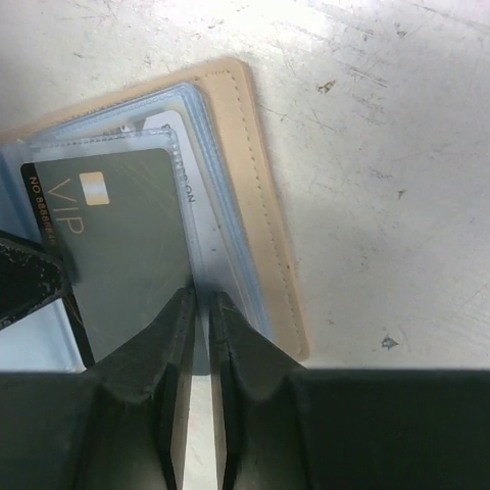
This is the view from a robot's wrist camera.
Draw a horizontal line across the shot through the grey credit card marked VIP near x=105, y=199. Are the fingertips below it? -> Yes.
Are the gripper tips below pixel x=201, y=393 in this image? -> No.
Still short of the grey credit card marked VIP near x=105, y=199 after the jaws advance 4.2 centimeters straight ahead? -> no
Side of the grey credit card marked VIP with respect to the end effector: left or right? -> Left, that's it.
